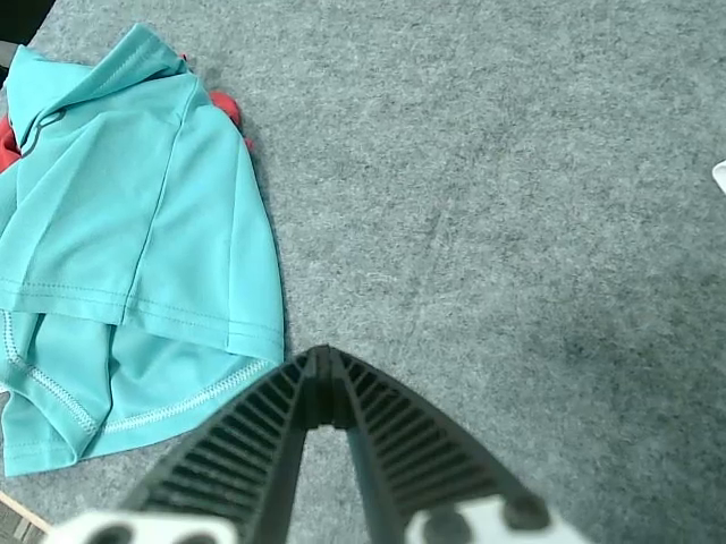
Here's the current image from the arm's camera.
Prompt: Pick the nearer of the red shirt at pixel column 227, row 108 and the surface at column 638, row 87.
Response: The surface at column 638, row 87

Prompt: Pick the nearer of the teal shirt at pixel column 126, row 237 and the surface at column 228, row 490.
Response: The surface at column 228, row 490

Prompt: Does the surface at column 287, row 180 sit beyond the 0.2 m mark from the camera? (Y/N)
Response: Y

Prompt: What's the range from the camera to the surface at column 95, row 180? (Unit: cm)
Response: 29.3 cm

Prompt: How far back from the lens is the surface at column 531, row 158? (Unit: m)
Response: 0.284 m

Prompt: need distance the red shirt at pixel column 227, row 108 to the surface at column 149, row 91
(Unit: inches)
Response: 1.9 in

